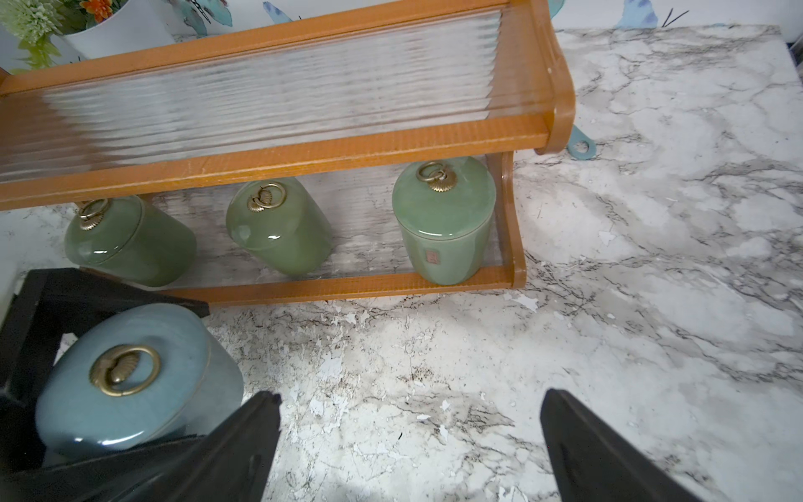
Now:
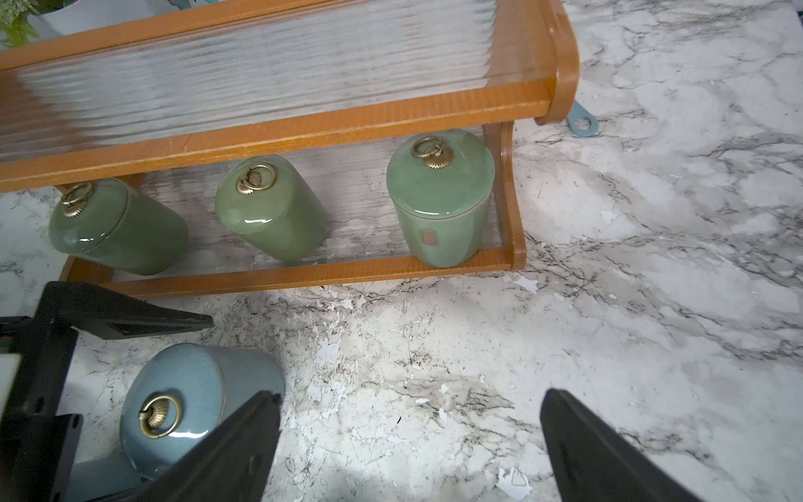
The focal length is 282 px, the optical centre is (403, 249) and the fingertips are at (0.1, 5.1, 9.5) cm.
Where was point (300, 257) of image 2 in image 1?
[306, 271]
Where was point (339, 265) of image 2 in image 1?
[343, 281]
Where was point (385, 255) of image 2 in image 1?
[389, 271]
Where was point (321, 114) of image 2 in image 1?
[332, 141]
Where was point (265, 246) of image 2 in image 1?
[272, 260]
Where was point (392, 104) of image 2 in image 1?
[400, 133]
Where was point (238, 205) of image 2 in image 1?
[248, 221]
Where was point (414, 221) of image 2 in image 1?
[418, 241]
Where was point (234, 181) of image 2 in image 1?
[245, 198]
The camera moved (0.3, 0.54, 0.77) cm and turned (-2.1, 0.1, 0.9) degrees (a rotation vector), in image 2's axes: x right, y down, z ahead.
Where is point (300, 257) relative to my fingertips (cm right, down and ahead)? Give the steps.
In image 1: (306, 271)
Lens distortion: small
Without the rotation = (306, 271) rotated by (2.1, -0.1, -0.9) degrees = (306, 262)
Parallax in x = 306 - 300 = 6 px, too small to triangulate
Depth ≈ 28.4 cm
Right of the camera = (x - centre x) * depth / focal length = (300 - 403) * 28.4 / 282 = -10.4 cm
Down from the camera = (y - centre y) * depth / focal length = (257 - 249) * 28.4 / 282 = 0.8 cm
Offset = (right, down, depth) - fingertips = (-10.4, 0.8, 28.4) - (0.1, 5.1, 9.5) = (-10.5, -4.3, 18.9) cm
Between the fingers? no
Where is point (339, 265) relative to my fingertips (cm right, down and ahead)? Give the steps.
In image 1: (343, 281)
Lens distortion: small
Without the rotation = (343, 281) rotated by (2.1, -0.1, -0.9) degrees = (343, 272)
Parallax in y = 272 - 265 = 7 px, too small to triangulate
Depth ≈ 28.2 cm
Right of the camera = (x - centre x) * depth / focal length = (339 - 403) * 28.2 / 282 = -6.4 cm
Down from the camera = (y - centre y) * depth / focal length = (265 - 249) * 28.2 / 282 = 1.6 cm
Offset = (right, down, depth) - fingertips = (-6.4, 1.6, 28.2) - (0.1, 5.1, 9.5) = (-6.5, -3.5, 18.7) cm
Between the fingers? no
